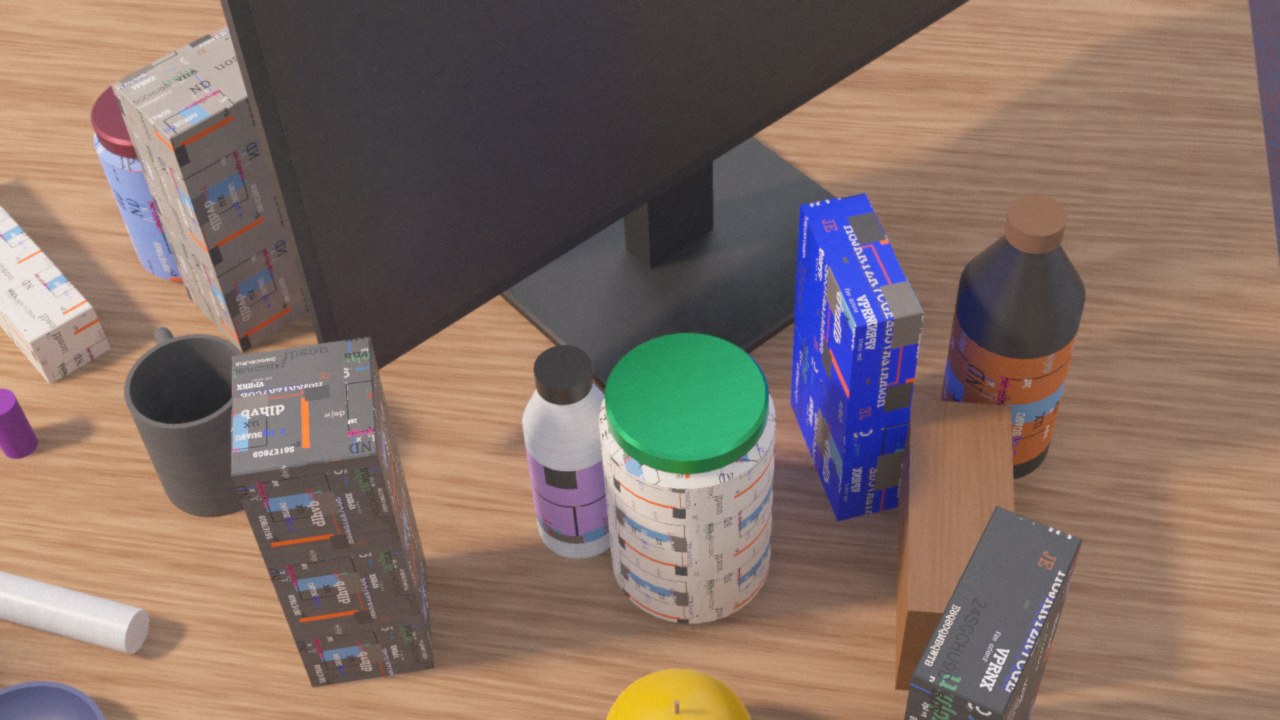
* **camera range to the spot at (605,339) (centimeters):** 103.4
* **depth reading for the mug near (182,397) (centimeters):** 97.9
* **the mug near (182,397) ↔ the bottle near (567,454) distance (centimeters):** 26.1
